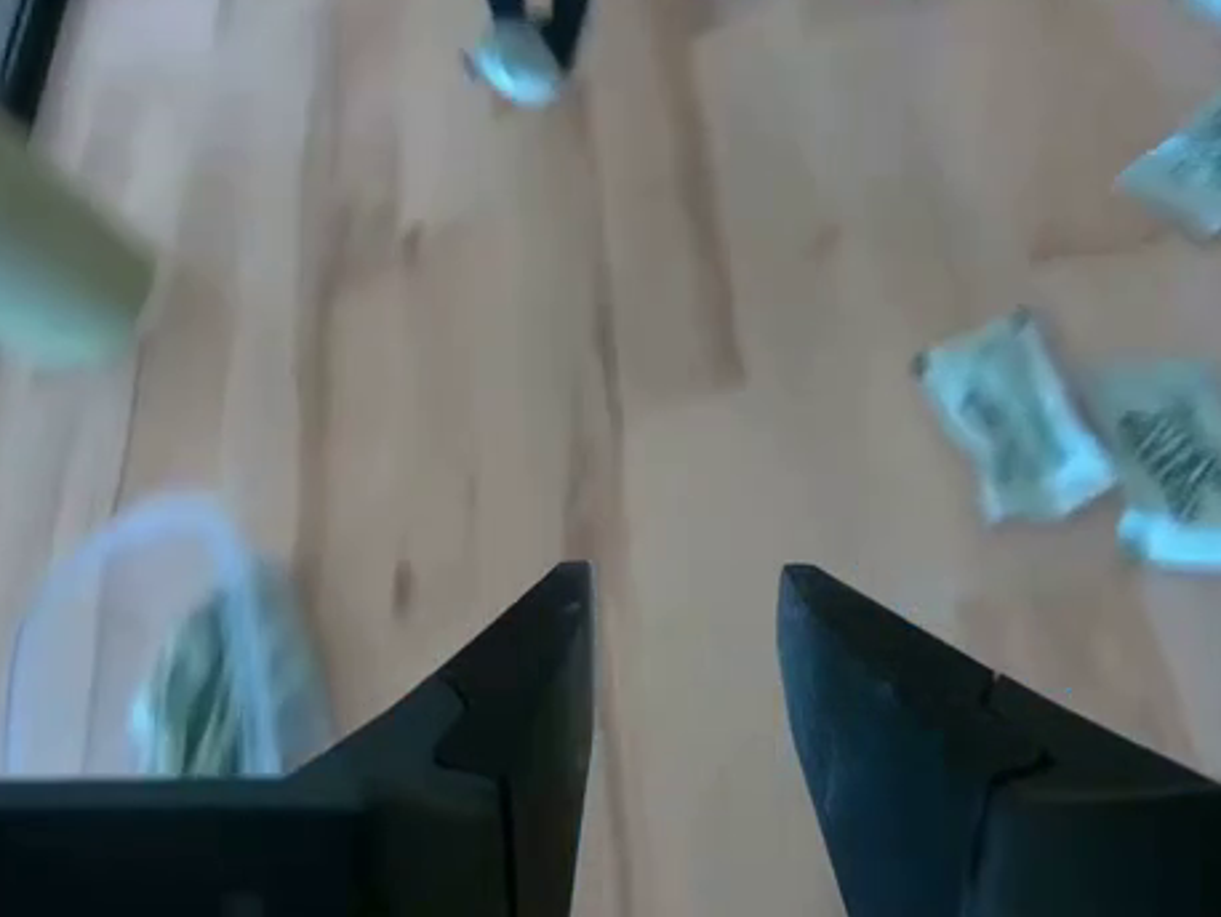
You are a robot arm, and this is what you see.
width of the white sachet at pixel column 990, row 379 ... 30 mm
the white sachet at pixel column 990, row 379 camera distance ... 240 mm
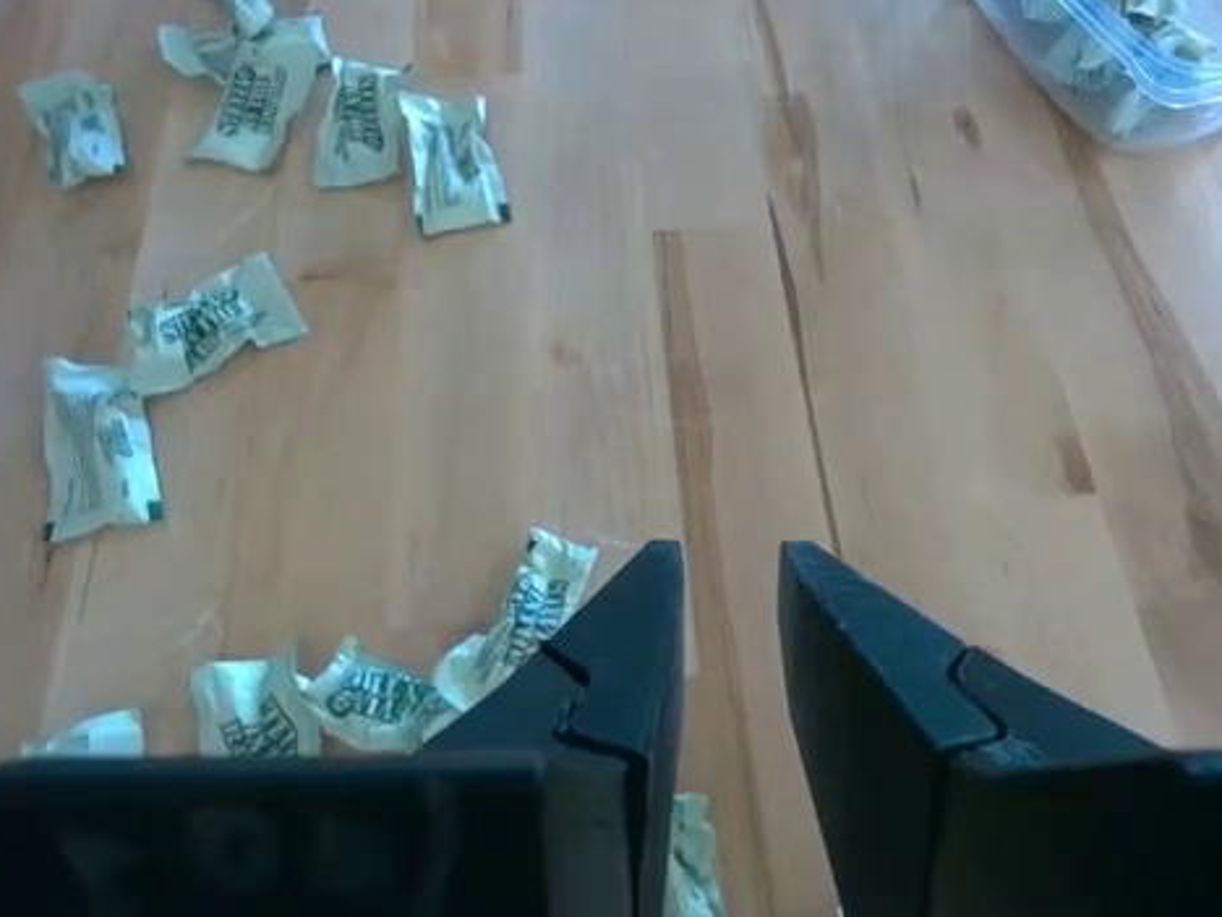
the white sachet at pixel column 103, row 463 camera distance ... 249 mm
